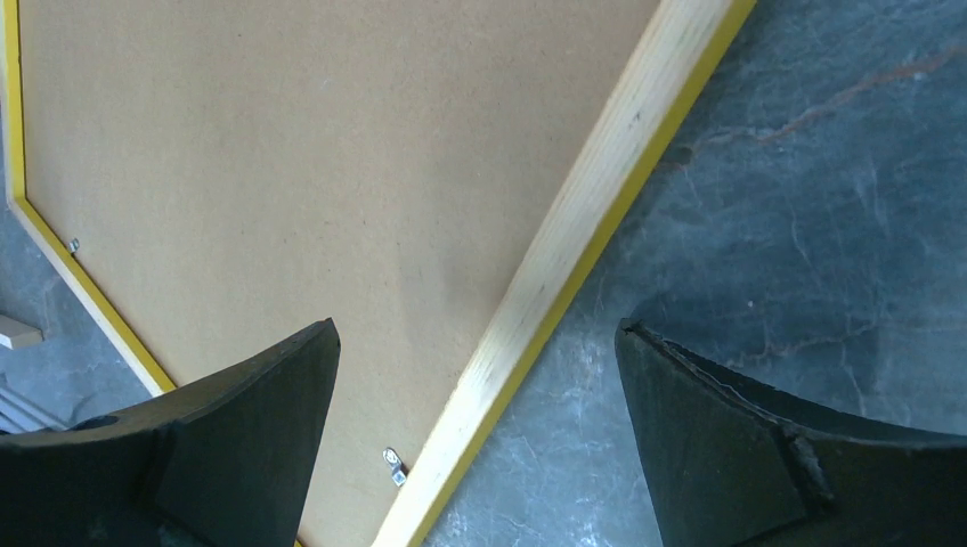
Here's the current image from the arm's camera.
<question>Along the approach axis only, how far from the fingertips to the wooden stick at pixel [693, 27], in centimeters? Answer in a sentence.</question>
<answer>The wooden stick at pixel [693, 27] lies ahead of the gripper tips, along the gripper axis, by 4.4 centimeters.</answer>
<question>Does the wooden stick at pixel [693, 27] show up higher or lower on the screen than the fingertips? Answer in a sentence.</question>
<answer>In the image, the wooden stick at pixel [693, 27] appears higher than the fingertips.</answer>
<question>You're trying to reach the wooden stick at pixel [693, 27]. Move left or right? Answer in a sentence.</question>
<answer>With respect to the fingers, the wooden stick at pixel [693, 27] is located on the right.</answer>
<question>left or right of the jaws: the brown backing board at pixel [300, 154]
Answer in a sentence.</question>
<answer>For alignment with the brown backing board at pixel [300, 154], the direction of travel is left.</answer>
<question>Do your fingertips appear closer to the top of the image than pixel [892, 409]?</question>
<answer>Yes.</answer>
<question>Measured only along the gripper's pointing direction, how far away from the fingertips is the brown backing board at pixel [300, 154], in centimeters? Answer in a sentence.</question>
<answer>Moving straight along its axis, the tool tip reaches the level of the brown backing board at pixel [300, 154] after 9.8 centimeters.</answer>
